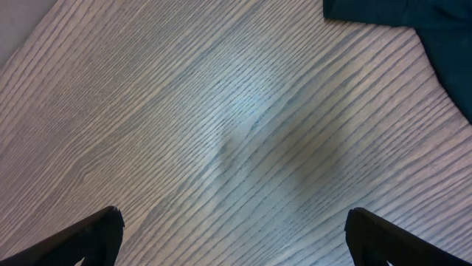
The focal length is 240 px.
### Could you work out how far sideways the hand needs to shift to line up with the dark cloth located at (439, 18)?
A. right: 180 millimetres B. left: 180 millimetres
A. right: 180 millimetres

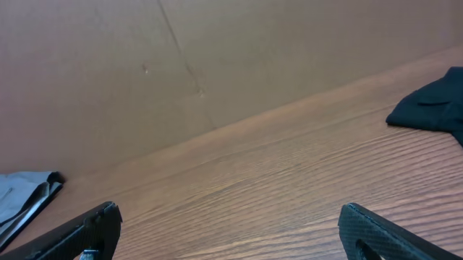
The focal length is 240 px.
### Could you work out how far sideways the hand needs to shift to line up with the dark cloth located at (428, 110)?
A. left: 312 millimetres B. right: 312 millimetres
B. right: 312 millimetres

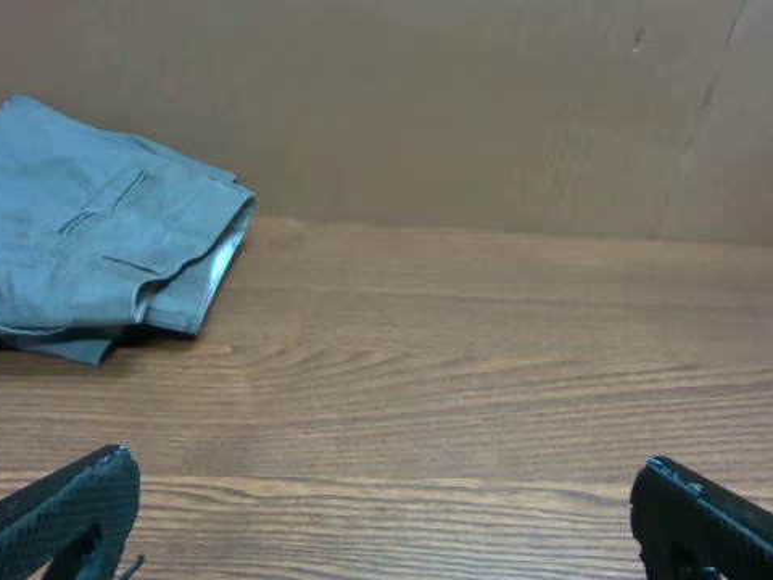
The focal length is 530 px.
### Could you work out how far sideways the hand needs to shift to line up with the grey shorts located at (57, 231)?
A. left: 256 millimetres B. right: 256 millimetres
A. left: 256 millimetres

